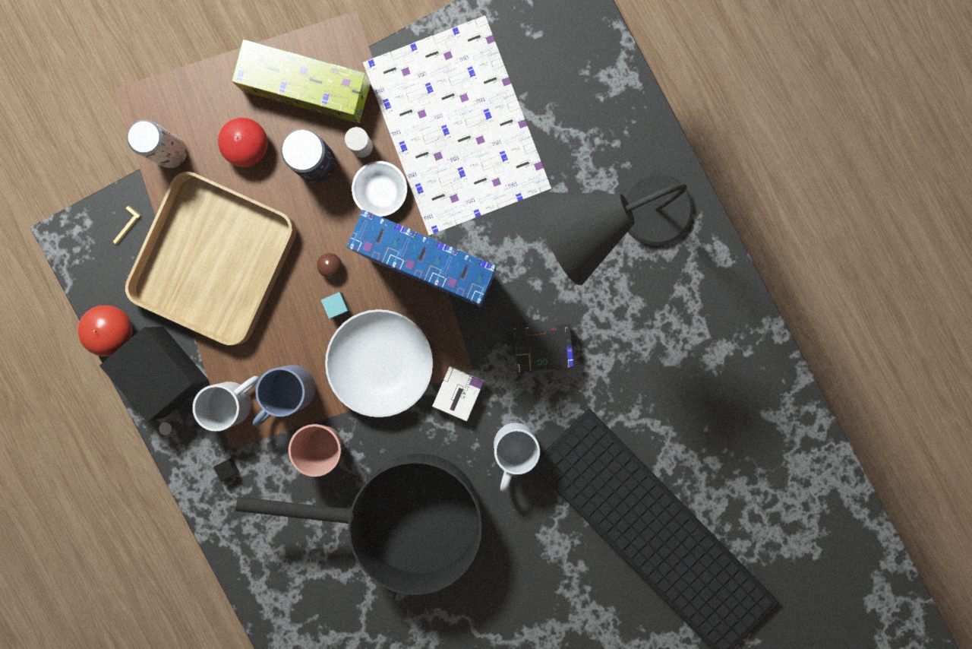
Q1. What's the depth of the can seen at [307, 155] in this frame? Roughly is fine. Tell me briefly.
A1. Approximately 1.5 meters.

Q2. Which is farther away in this picture, the box seen at [421, 258] or the hex key seen at [128, 224]? Tell me briefly.
A2. The hex key, by depth.

Q3. Could you estimate how far the bowl seen at [379, 188] is from the camera? Roughly is fine. Tell me briefly.
A3. About 1.7 meters from the camera.

Q4. From where this photo was taken, how far away is the spot at pixel [268, 587]? Roughly is fine. Tell me briefly.
A4. Close to 1.7 meters.

Q5. please estimate depth for the spot at pixel [432, 144]
Roughly is fine. Answer in a sentence.
A5. The depth is 1.7 meters.

Q6. From the camera, how far is the spot at pixel [394, 22]? Roughly is fine. Answer in a sentence.
A6. The spot at pixel [394, 22] sits about 2.3 meters away.

Q7. How far back from the lens is the spot at pixel [701, 282]? Roughly is fine. Answer in a sentence.
A7. The spot at pixel [701, 282] sits about 1.7 meters away.

